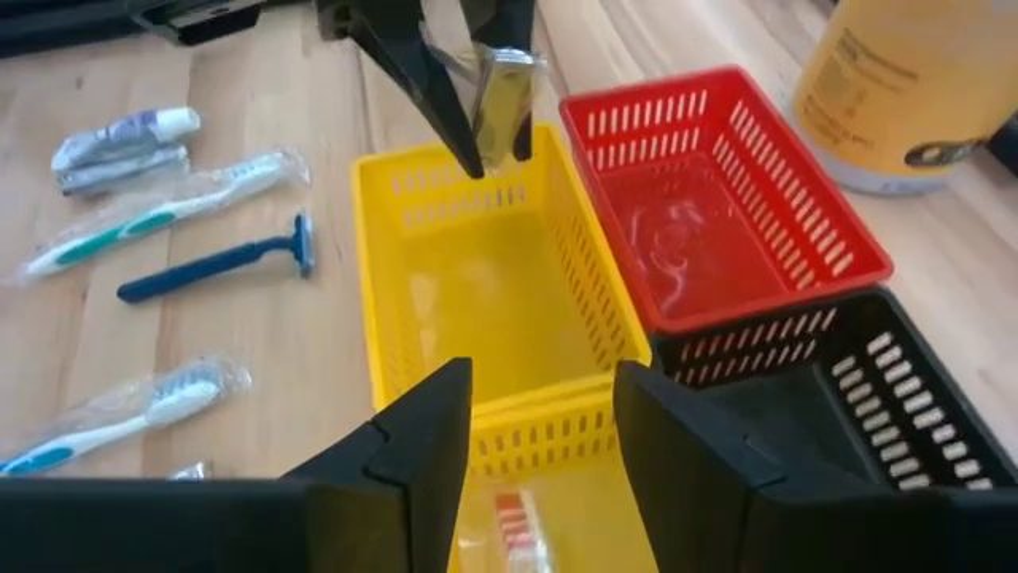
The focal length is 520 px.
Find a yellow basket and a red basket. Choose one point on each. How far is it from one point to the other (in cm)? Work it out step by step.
Yellow basket: at (493, 287), depth ≈ 29.5 cm
Red basket: at (740, 239), depth ≈ 30.3 cm
Offset across the image ≈ 14.8 cm
Depth offset = 30.3 − 29.5 = 0.8 cm
Total distance = √(offset across the image² + depth offset²) = √(14.8² + 0.8²) = 14.8 cm
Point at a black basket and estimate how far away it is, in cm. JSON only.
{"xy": [824, 371], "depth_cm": 25.4}
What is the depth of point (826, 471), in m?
0.063
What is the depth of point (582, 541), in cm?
22.4
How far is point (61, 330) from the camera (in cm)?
29.7
